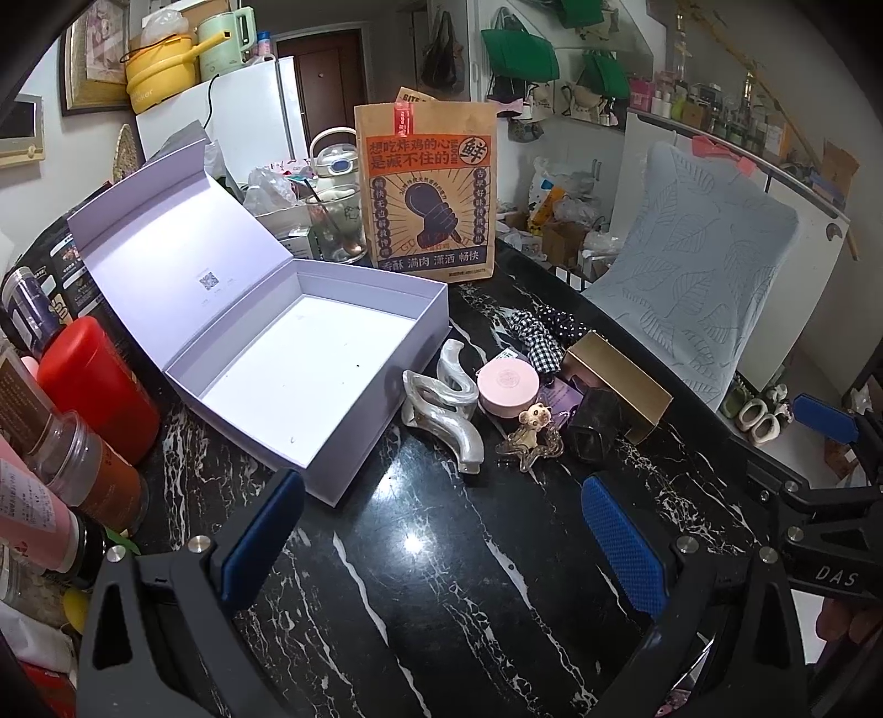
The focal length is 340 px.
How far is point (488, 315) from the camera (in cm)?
38.4
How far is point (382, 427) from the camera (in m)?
0.279
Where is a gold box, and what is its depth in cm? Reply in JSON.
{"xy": [618, 379], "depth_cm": 25.6}
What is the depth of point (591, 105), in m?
1.629
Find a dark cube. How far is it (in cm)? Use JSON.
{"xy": [594, 423], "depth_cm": 23.0}
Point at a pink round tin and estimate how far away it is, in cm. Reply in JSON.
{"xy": [506, 387], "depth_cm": 26.3}
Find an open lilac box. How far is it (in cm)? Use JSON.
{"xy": [309, 359], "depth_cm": 34.2}
